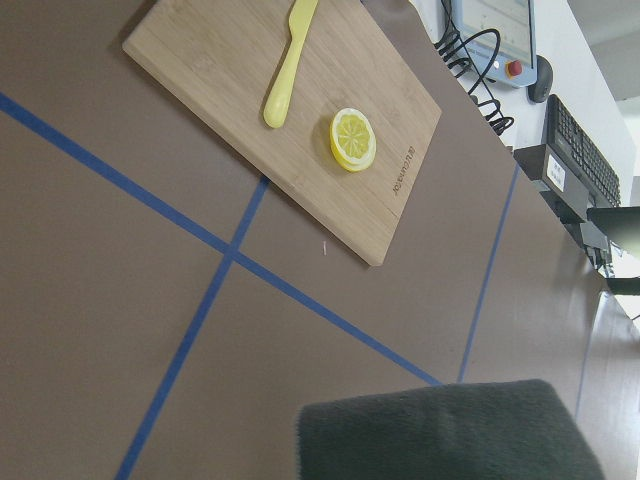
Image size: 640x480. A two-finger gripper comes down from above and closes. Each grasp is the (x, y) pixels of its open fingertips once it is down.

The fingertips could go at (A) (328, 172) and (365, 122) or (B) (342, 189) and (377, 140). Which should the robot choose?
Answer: A

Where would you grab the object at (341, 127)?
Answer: [[334, 102], [355, 181]]

